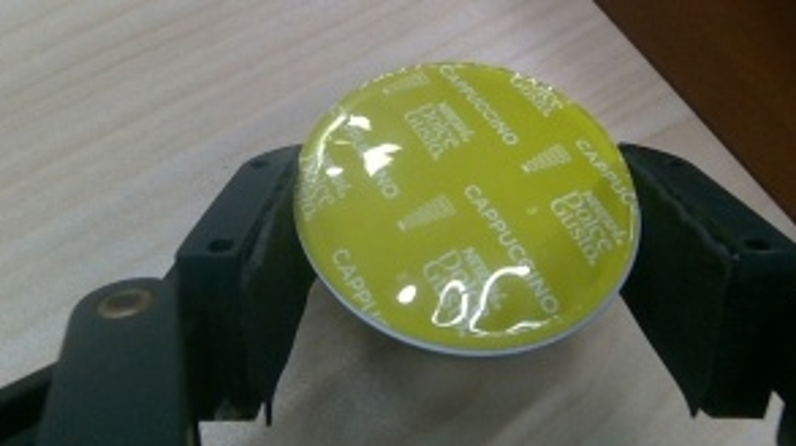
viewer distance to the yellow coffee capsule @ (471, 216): 0.085 meters
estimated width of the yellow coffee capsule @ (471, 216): 0.050 meters
